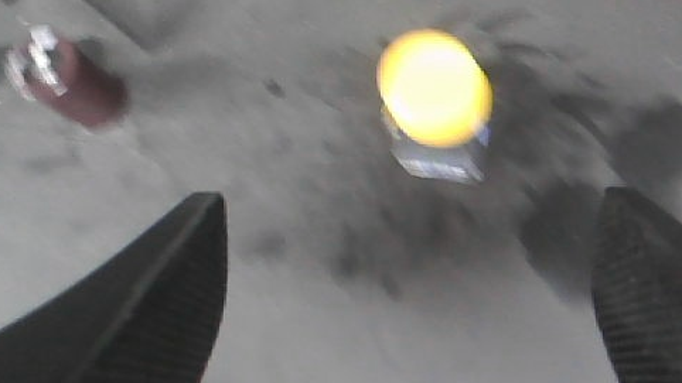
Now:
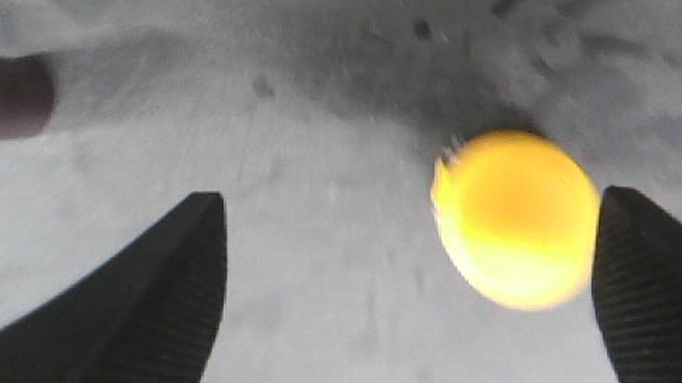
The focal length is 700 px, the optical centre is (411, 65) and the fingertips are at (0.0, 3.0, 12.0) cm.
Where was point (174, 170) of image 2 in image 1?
[209, 148]
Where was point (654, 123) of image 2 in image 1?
[551, 97]
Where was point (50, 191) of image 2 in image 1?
[118, 167]
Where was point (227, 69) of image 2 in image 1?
[250, 78]
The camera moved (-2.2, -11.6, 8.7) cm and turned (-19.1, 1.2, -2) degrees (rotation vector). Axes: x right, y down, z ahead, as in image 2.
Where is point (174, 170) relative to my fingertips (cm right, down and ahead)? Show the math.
Same point in image 1: (209, 148)
Lens distortion: small
Corrected for the turn = (209, 148) rotated by (19.1, -1.2, 2) degrees = (190, -96)
Shift in y = -96 - 170 = -266 px
Pixels from centre = -96 - 65 = -161 px
Depth = (focal length · move down - pixels from centre · move ahead) / shift = (700 · (-11.6) - (-161) · 8.7) / (-266) = (-8120 - (-1400.7)) / (-266) = -6719.3 / (-266) = 25.3 cm
Right of the camera = (x - centre x) · depth / focal length = (174 - 411) · 25.3 / 700 = -8.6 cm
Down from the camera = (y - centre y) · depth / focal length = (170 - 65) · 25.3 / 700 = 3.8 cm
From the fingertips = (right, down, depth) - fingertips = (-8.6, 3.8, 25.3) - (0.0, 3.0, 12.0) = (-8.6, 0.8, 13.3) cm
Between the fingers? no
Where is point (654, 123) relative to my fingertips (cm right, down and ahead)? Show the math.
Same point in image 1: (551, 97)
Lens distortion: small
Corrected for the turn = (551, 97) rotated by (19.1, -1.2, 2) degrees = (544, -137)
Shift in y = -137 - 123 = -260 px
Pixels from centre = -137 - 65 = -202 px
Depth = (focal length · move down - pixels from centre · move ahead) / shift = (700 · (-11.6) - (-202) · 8.7) / (-260) = (-8120 - (-1757.4)) / (-260) = -6362.6 / (-260) = 24.5 cm
Right of the camera = (x - centre x) · depth / focal length = (654 - 411) · 24.5 / 700 = 8.5 cm
Down from the camera = (y - centre y) · depth / focal length = (123 - 65) · 24.5 / 700 = 2.0 cm
From the fingertips = (right, down, depth) - fingertips = (8.5, 2.0, 24.5) - (0.0, 3.0, 12.0) = (8.5, -1.0, 12.5) cm
Between the fingers? no
